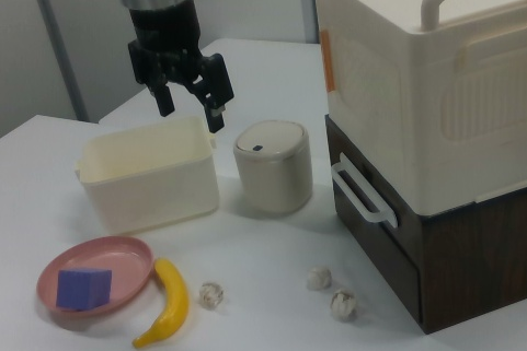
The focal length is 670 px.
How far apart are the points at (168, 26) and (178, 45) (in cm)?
2.5
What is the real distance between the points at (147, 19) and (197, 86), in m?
0.100
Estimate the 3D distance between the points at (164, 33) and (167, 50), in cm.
2.1
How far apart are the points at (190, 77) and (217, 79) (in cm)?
4.1
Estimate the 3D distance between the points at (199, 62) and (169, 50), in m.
0.038
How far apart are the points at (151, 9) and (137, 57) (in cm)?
10.9
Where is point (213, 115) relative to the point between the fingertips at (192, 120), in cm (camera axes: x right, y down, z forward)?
3.3, -0.2, -4.8
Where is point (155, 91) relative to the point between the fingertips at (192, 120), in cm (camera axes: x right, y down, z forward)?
-4.9, -3.9, 0.2
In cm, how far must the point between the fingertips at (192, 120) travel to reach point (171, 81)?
6.3
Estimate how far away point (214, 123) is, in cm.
83.0
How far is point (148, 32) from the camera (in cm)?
76.0
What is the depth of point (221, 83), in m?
0.790
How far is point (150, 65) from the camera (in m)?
0.870
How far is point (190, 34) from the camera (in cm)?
77.4
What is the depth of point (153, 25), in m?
0.752
